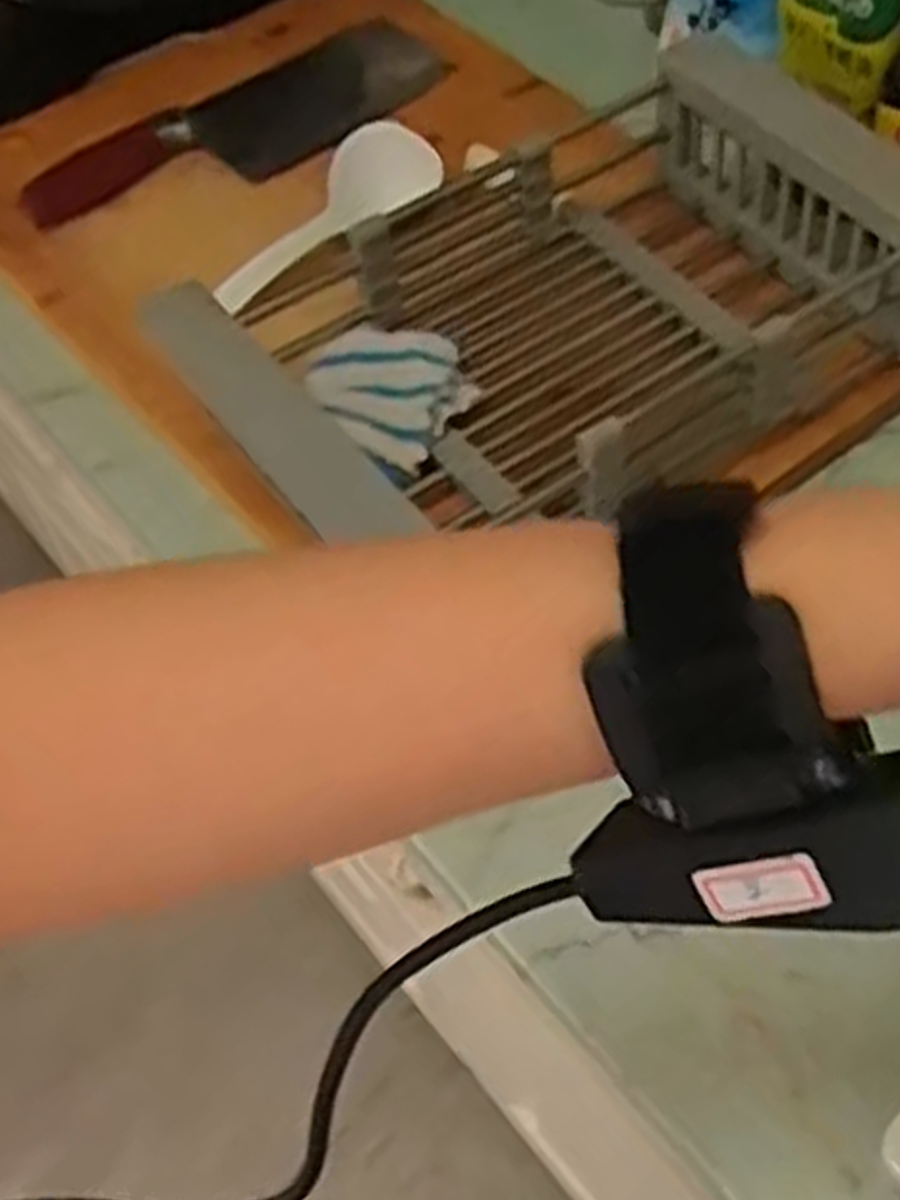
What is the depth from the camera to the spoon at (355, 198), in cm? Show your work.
Edge pixels: (213, 295), (439, 154)
Physical span parallel to the image plane ≈ 15.4 cm
Span in pixels = √((439 − 213)² + (295 − 154)²) = 266 px
Focal length ≈ 1320 px
Distance from the camera = focal length × physical span ÷ span in pixels = 1320 × 15.4 ÷ 266 = 76.4 cm
